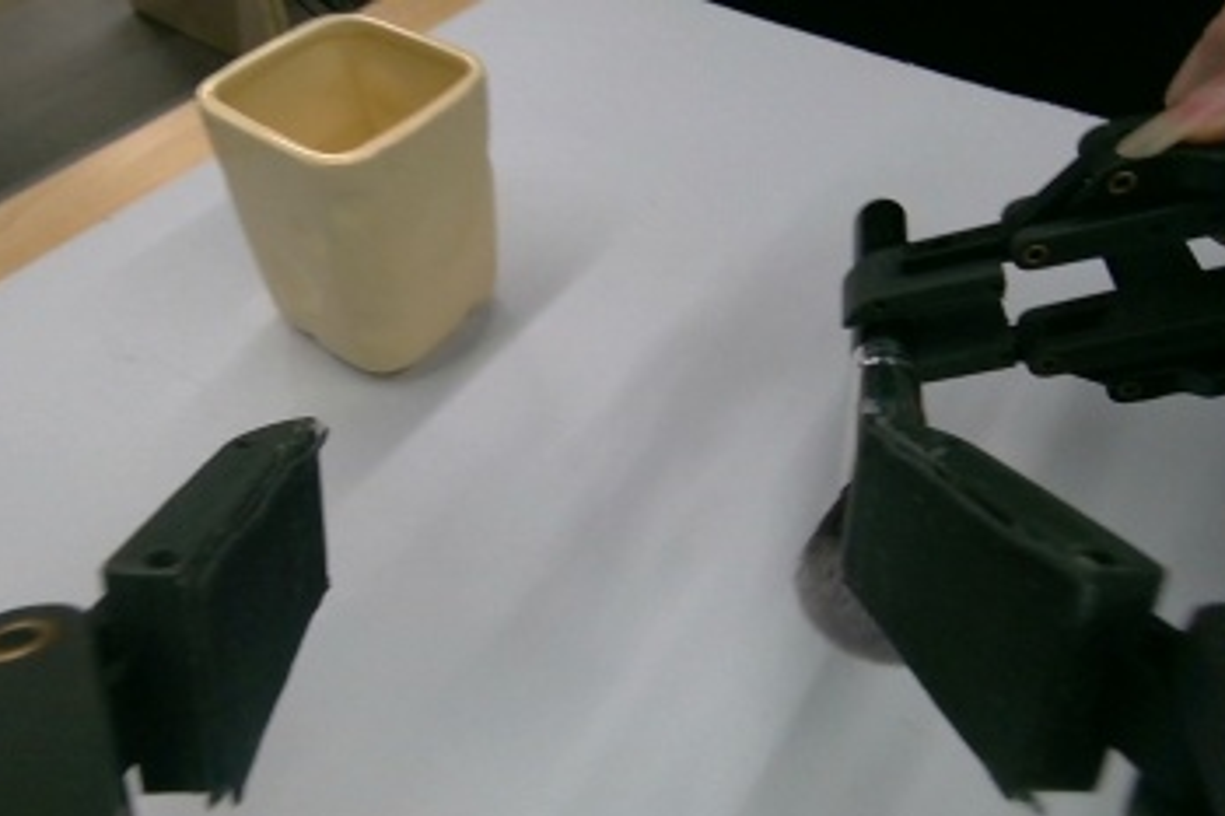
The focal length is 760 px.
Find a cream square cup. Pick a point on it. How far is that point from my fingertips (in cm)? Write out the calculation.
Where the fingertips would meet: pixel (573, 470), depth ≈ 11.4 cm
Cream square cup: pixel (344, 113), depth ≈ 32.0 cm
Ahead = object depth - fingertip depth = 32.0 - 11.4 = 20.6 cm
Right of the fingertips ≈ -7.9 cm
Down from the fingertips ≈ -13.7 cm
Distance = √(ahead² + right² + down²) = √(20.6² + (-7.9)² + (-13.7)²) = 26.0 cm
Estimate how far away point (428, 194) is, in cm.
26.9
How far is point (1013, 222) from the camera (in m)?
0.190
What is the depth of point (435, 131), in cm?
25.6
